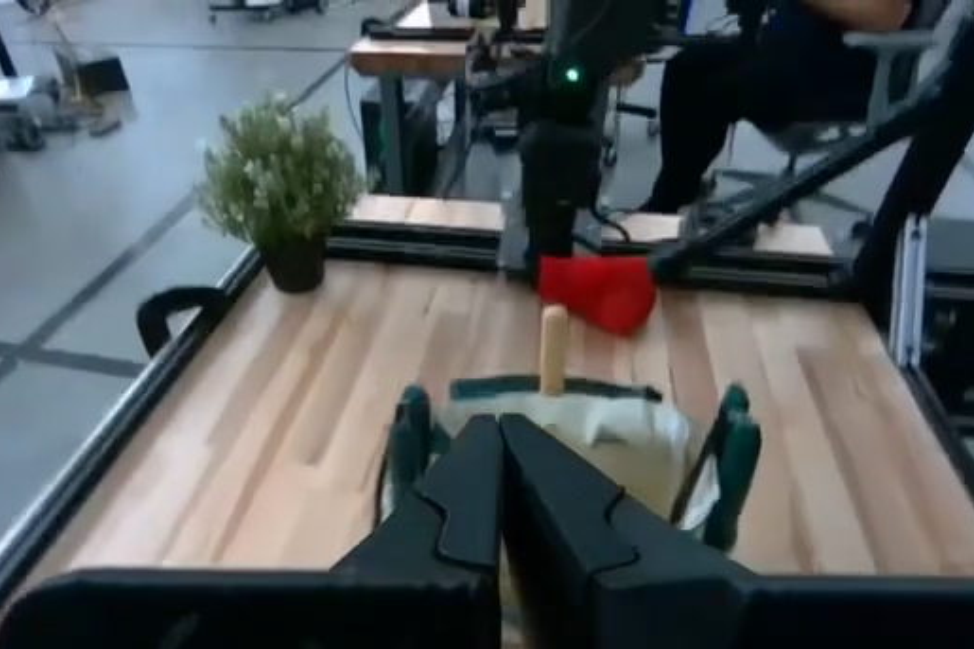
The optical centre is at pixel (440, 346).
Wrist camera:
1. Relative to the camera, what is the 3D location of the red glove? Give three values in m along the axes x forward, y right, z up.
(0.670, 0.183, 0.061)
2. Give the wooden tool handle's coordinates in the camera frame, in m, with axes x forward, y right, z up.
(0.406, 0.077, 0.017)
